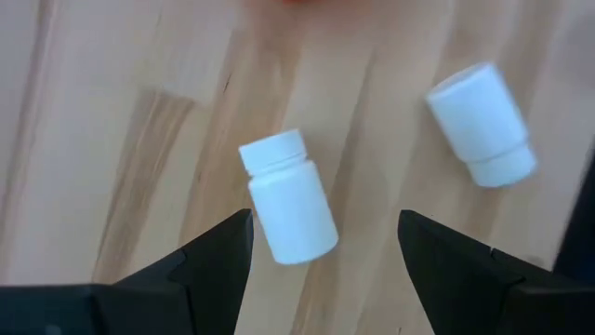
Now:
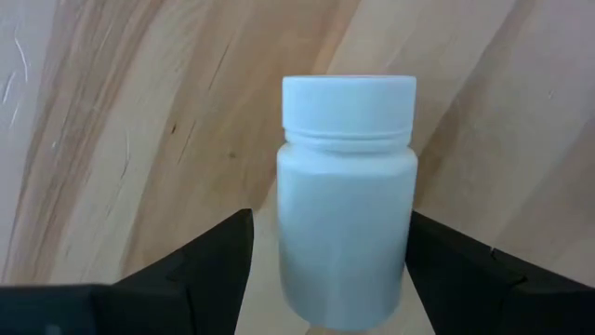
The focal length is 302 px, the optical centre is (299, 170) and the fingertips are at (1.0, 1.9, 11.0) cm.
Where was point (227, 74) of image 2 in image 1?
[226, 142]
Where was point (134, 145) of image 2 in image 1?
[175, 194]
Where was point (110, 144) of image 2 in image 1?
[160, 197]
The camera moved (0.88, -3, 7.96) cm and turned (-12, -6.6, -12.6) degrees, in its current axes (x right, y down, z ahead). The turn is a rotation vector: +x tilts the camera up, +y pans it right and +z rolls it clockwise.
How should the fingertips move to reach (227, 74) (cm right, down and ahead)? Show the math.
In image 1: (226, 142)
Lens distortion: small
Corrected for the turn = (226, 142) rotated by (12, 6.6, 12.6) degrees = (274, 65)
Disparity in x = 274 - 227 = 47 px
Pixels from centre = 274 - 299 = -25 px
Depth = (focal length * move right - pixels from centre * move ahead) / disparity = (302 * 0.88 - (-25) * 7.96) / 47 = (265.76 - (-199)) / 47 = 464.76 / 47 = 9.9 cm
Right of the camera = (x - centre x) * depth / focal length = (227 - 299) * 9.9 / 302 = -2.4 cm
Down from the camera = (y - centre y) * depth / focal length = (74 - 170) * 9.9 / 302 = -3.1 cm
Offset = (right, down, depth) - fingertips = (-2.4, -3.1, 9.9) - (1.0, 1.9, 11.0) = (-3.4, -5.0, -1.1) cm
Would the fingertips close on that exact spot? no
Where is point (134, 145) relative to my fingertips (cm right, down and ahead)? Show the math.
In image 1: (175, 194)
Lens distortion: small
Corrected for the turn = (175, 194) rotated by (12, 6.6, 12.6) degrees = (217, 108)
Disparity in x = 217 - 134 = 83 px
Pixels from centre = 217 - 299 = -82 px
Depth = (focal length * move right - pixels from centre * move ahead) / disparity = (302 * 0.88 - (-82) * 7.96) / 83 = (265.76 - (-652.72)) / 83 = 918.48 / 83 = 11.1 cm
Right of the camera = (x - centre x) * depth / focal length = (134 - 299) * 11.1 / 302 = -6.1 cm
Down from the camera = (y - centre y) * depth / focal length = (145 - 170) * 11.1 / 302 = -0.9 cm
Offset = (right, down, depth) - fingertips = (-6.1, -0.9, 11.1) - (1.0, 1.9, 11.0) = (-7.1, -2.8, 0.1) cm
Would the fingertips close on that exact spot? no
